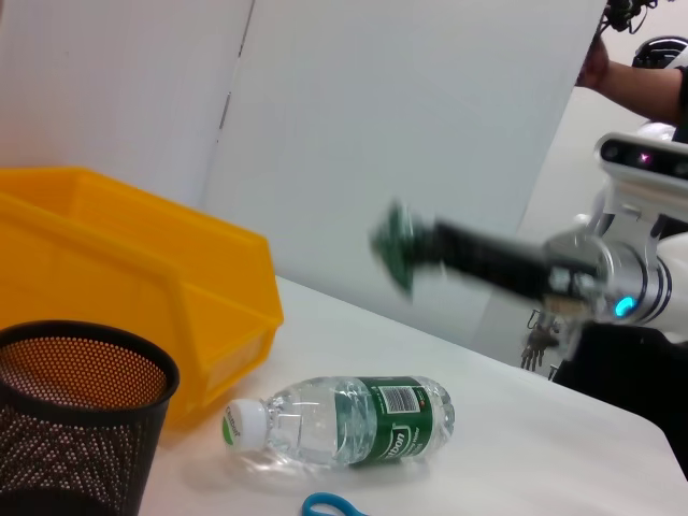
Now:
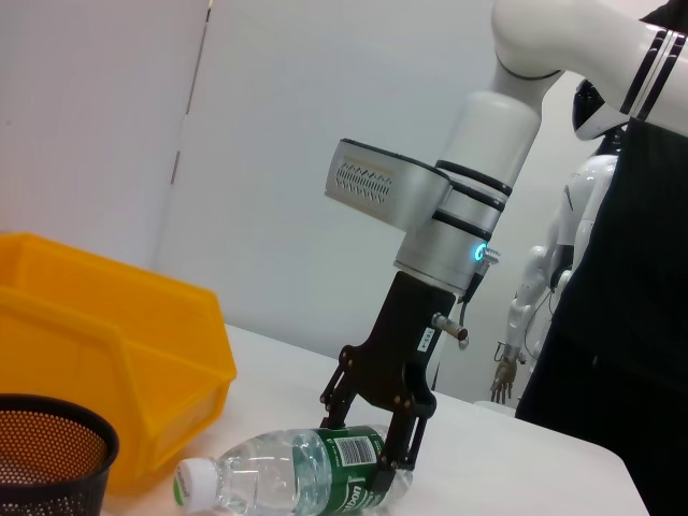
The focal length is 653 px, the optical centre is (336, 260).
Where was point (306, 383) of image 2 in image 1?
[348, 335]
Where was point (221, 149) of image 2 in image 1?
[272, 95]
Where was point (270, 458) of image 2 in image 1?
[314, 403]
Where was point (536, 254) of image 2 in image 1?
[580, 222]
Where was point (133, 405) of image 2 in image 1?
[187, 342]
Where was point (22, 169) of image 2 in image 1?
[78, 103]
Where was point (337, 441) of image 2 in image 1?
[381, 389]
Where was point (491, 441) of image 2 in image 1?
[532, 404]
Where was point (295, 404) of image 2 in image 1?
[336, 354]
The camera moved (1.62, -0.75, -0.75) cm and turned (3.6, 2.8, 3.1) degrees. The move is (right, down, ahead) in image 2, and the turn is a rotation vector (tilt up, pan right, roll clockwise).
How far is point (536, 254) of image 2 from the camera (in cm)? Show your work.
Same point in image 1: (580, 222)
Lens distortion: small
With the camera's turn undone = (580, 222) rotated by (-3.6, -2.8, -3.1) degrees = (543, 251)
Parallax in x = 543 − 536 = 7 px, too small to triangulate
Depth ≈ 228.9 cm
